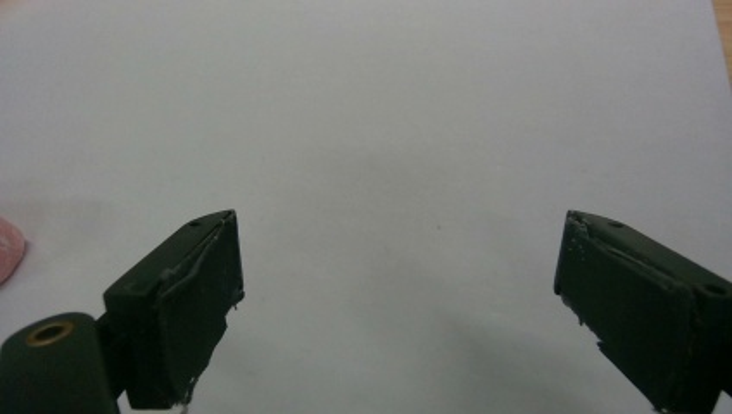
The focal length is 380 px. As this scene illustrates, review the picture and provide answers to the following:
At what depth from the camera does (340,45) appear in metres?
0.234

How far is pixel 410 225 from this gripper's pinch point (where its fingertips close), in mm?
46

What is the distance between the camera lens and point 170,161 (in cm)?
18.6

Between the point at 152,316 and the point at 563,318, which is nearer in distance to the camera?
the point at 152,316

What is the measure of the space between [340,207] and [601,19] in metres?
0.210

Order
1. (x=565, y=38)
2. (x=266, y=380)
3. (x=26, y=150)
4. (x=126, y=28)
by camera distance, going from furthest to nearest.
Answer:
1. (x=126, y=28)
2. (x=565, y=38)
3. (x=26, y=150)
4. (x=266, y=380)

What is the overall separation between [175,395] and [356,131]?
146mm

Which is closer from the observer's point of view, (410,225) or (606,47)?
(410,225)

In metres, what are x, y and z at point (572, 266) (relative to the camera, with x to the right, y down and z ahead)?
(0.047, 0.014, 0.084)

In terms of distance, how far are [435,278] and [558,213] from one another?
0.061 meters

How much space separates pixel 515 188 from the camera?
0.164 meters

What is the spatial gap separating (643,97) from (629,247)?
0.540 ft

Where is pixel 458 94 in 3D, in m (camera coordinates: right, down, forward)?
(0.050, -0.060, 0.201)

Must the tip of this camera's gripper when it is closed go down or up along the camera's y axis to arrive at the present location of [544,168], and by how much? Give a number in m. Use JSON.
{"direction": "up", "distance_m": 0.024}

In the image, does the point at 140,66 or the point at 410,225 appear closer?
the point at 410,225

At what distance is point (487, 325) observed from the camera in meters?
0.133

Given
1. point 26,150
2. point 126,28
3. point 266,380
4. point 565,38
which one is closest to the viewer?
point 266,380

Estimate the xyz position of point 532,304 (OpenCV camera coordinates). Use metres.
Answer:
(0.061, 0.036, 0.136)

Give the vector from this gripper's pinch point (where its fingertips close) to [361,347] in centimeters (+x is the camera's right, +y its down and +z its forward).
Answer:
(-1.0, 4.3, 1.9)

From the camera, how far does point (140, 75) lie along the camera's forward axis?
23.2 cm

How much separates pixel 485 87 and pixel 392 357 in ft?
0.491

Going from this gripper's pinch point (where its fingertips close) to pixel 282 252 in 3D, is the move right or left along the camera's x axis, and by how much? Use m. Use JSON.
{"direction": "left", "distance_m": 0.043}

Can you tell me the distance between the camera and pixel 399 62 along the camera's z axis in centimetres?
22.0

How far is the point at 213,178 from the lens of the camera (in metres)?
0.178

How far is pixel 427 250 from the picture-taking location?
15.0 cm

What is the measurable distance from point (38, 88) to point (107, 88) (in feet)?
0.151

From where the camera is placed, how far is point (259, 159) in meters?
0.182
